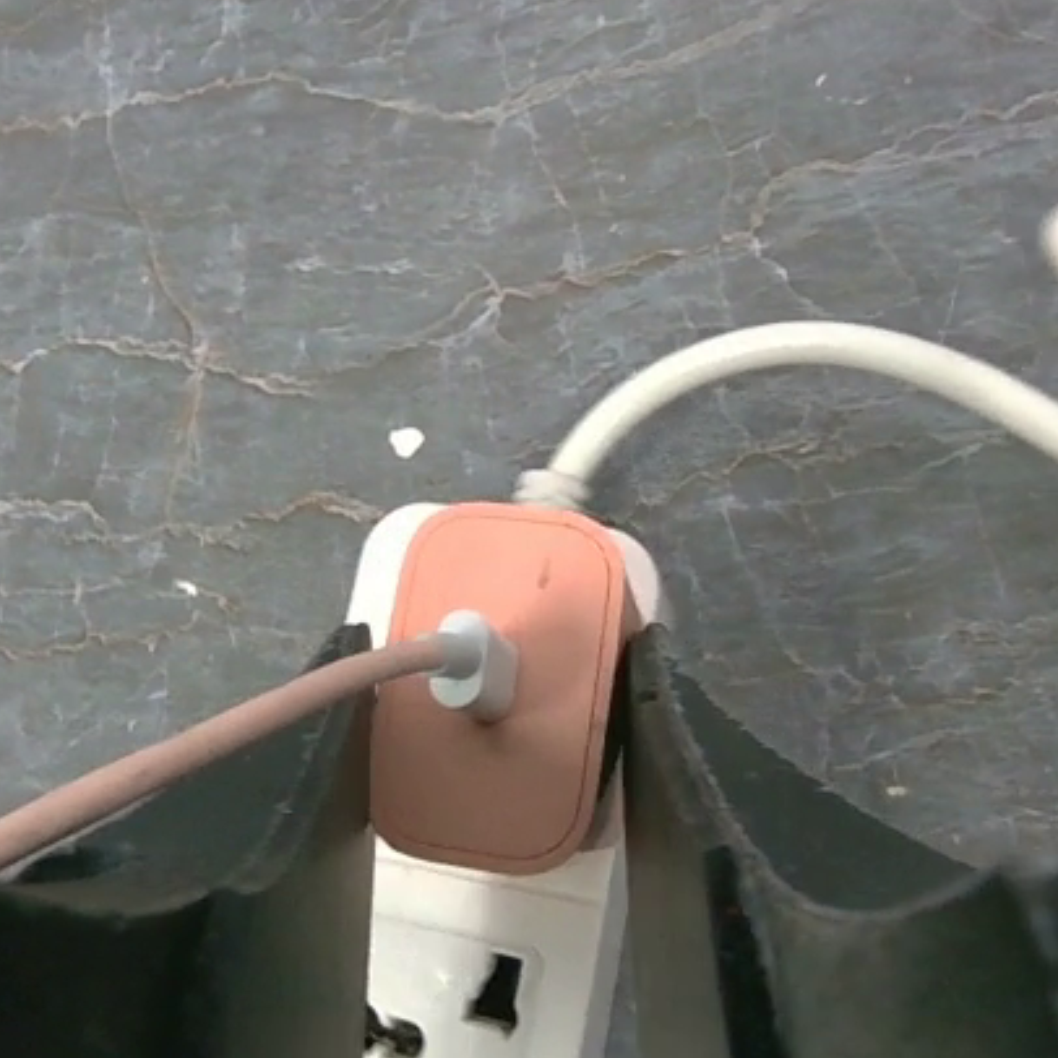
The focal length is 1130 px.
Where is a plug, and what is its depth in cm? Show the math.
Position in the image: (478, 788)
Edges: (468, 865), (535, 509)
Apparent size = √((535 − 468)² + (865 − 509)²) = 362 px
Physical size ≈ 4.2 cm
Distance = focal length × physical size ÷ apparent size = 1130 × 4.2 ÷ 362 = 13.1 cm
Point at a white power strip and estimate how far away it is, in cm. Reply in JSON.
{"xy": [493, 947], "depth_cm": 16.5}
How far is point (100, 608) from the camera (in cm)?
23.9
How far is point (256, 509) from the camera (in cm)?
23.5
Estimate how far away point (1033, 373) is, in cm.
19.5
